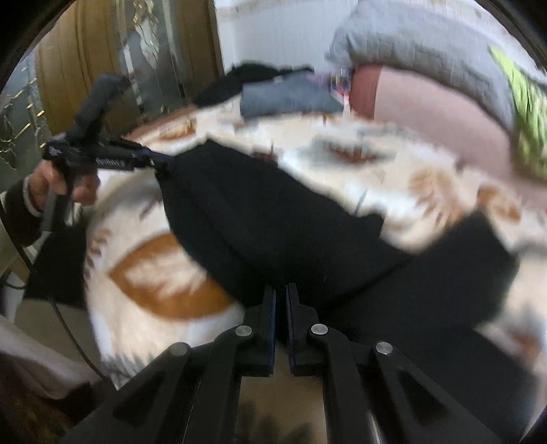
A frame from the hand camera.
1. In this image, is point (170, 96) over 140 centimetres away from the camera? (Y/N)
N.
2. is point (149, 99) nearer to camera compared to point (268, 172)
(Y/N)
N.
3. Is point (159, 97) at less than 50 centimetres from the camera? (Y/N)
N.
